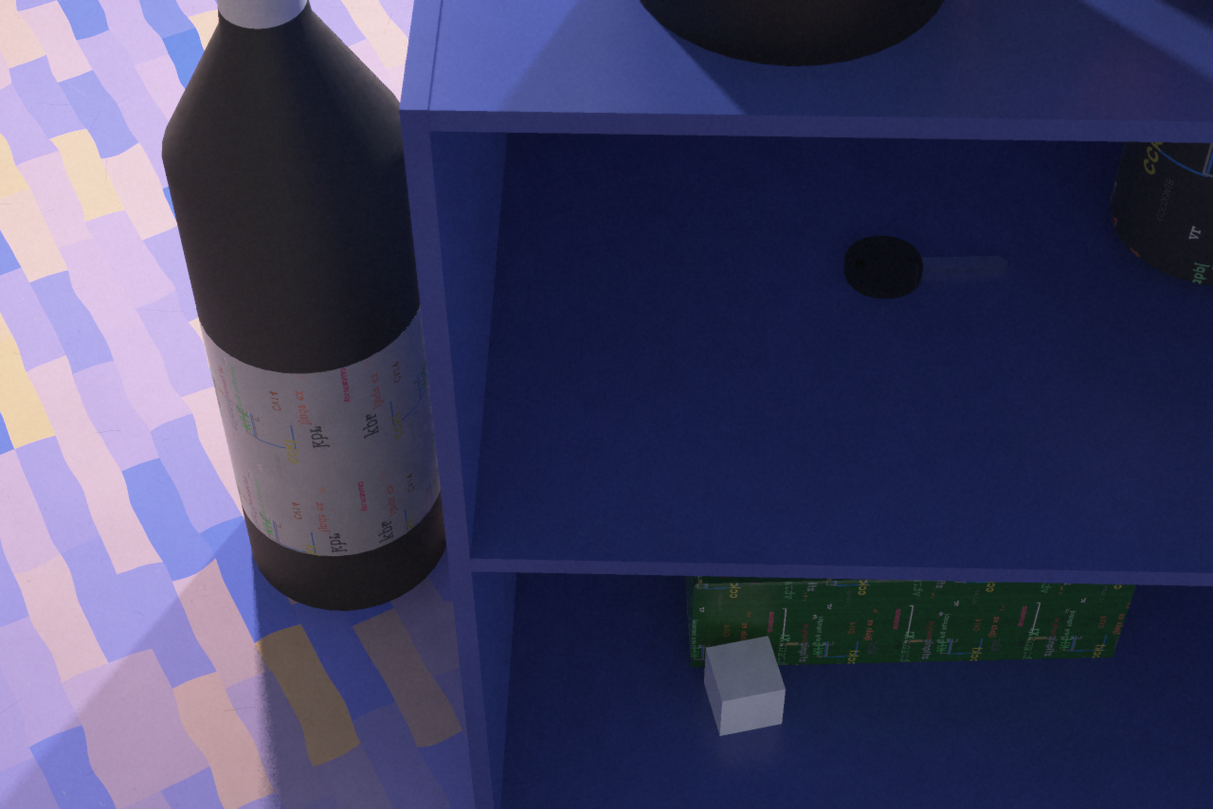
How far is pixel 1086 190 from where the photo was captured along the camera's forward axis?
0.779 m

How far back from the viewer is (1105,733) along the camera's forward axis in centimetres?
84.9

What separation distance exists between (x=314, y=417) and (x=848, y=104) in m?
0.333

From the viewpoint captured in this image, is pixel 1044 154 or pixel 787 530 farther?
pixel 1044 154

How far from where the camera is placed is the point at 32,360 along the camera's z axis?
992mm

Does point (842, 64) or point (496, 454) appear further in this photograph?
point (496, 454)

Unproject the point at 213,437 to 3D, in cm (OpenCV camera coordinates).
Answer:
(-18.0, 1.5, 96.2)

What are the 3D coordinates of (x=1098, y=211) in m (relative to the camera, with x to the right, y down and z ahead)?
(0.181, -0.071, 0.772)

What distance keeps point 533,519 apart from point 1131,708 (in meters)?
0.308

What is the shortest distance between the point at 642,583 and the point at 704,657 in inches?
1.99

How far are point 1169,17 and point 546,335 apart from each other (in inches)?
10.33

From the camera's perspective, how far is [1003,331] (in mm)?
734

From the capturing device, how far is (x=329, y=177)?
2.361 ft

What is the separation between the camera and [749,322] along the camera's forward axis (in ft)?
2.419

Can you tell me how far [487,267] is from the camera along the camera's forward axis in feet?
2.361

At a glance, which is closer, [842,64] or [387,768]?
[842,64]

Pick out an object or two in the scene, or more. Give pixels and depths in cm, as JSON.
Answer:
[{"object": "cube", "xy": [744, 685], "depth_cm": 83.5}]

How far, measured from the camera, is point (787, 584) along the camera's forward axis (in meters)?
0.826
